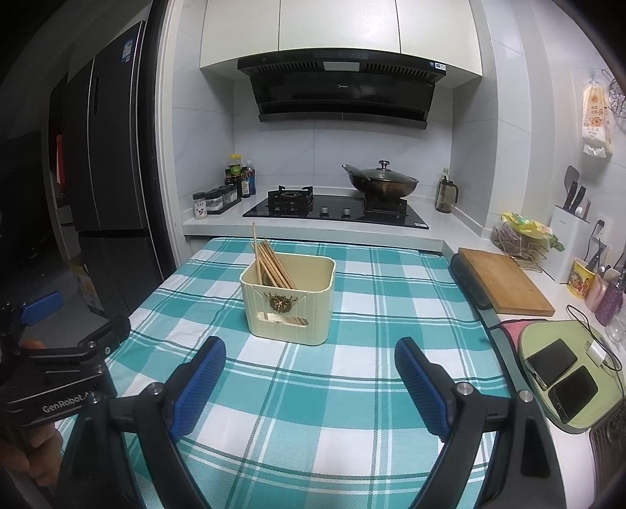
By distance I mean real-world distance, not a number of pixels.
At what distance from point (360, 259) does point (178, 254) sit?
731 mm

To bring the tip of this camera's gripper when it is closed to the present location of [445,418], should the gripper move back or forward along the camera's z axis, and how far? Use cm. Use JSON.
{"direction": "back", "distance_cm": 6.5}

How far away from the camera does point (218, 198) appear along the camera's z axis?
3.247 feet

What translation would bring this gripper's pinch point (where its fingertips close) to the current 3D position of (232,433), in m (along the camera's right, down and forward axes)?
(-0.112, 0.199, 0.148)

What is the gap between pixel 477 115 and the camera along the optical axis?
2.307ft

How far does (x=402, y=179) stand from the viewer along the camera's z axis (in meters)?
0.887

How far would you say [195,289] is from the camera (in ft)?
1.948

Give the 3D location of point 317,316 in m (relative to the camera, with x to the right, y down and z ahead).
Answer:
(0.014, 0.079, 0.404)

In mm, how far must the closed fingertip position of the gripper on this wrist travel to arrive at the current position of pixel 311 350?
323

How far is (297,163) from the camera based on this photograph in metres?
1.272

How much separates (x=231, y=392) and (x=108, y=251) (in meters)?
1.229

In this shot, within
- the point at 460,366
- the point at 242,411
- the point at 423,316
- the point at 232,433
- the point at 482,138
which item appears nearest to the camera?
the point at 232,433

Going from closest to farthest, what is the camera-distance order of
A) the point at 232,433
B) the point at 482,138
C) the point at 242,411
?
the point at 232,433 < the point at 242,411 < the point at 482,138

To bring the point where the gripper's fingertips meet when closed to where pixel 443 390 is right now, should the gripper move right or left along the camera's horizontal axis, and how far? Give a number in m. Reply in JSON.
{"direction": "right", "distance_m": 0.051}

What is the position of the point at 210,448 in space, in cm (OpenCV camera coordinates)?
(-14.0, 25.1, 25.0)

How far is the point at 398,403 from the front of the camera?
32.1 cm

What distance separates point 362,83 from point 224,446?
1.314 m

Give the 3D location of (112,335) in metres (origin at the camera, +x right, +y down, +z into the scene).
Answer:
(-0.127, 0.042, 0.113)

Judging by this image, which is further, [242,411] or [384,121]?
[384,121]

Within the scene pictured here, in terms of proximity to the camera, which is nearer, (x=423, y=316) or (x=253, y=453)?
(x=253, y=453)

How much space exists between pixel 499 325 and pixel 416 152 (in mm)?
1091

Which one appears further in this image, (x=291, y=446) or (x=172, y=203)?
(x=172, y=203)

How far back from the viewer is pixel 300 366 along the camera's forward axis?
0.398 meters

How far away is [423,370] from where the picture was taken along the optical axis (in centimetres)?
8.9

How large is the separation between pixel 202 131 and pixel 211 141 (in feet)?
0.291

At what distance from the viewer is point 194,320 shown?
488mm

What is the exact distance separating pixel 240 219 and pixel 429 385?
0.941 metres
